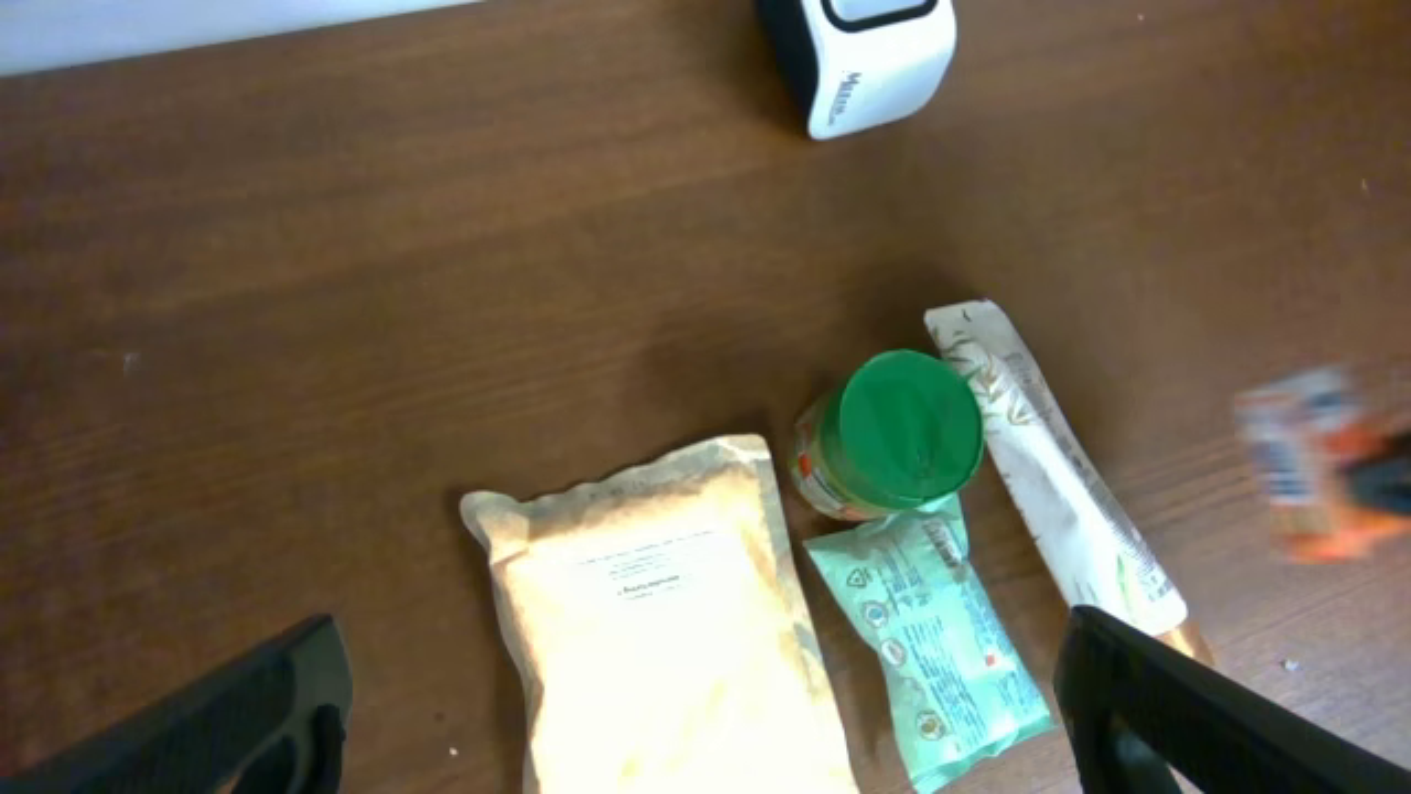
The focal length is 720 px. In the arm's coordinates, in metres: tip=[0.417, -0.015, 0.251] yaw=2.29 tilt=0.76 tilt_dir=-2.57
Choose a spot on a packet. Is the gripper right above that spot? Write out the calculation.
Packet: at (649, 596)
Spot straight below the gripper: (631, 626)
Offset right in the image ≈ 0.008 m
Offset up in the image ≈ 0.013 m
Image right, in the arm's axes = (cos(yaw), sin(yaw)) = (cos(2.29), sin(2.29)) = (-0.659, 0.752)
Image up, in the arm's axes = (-sin(yaw), cos(yaw)) = (-0.752, -0.659)
Move = offset right · image right + offset up · image up = 0.008 · (-0.659, 0.752) + 0.013 · (-0.752, -0.659) = (-0.015, -0.003) m
Goal = tip + move = (0.417, -0.015) + (-0.015, -0.003) = (0.402, -0.018) m
Distance to move = √((-0.015)² + (-0.003)²) = 0.015 m
Lined up (within 0.02 m)? 0.015 < 0.02, so yes
